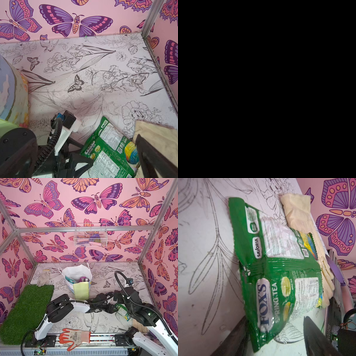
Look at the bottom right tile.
Query: In the wrist-mounted camera's picture, how far above or below the tool's aim does the pale cloth glove located at (299, 213) appear, in cm?
Result: up: 8.4 centimeters
Query: Is the tool tip left of the pale cloth glove located at (299, 213)? Answer yes or no.
Result: yes
Query: How far forward along the gripper's pointing direction does the pale cloth glove located at (299, 213) sit relative to the gripper's fingertips, in cm?
Result: roughly 18.7 centimeters
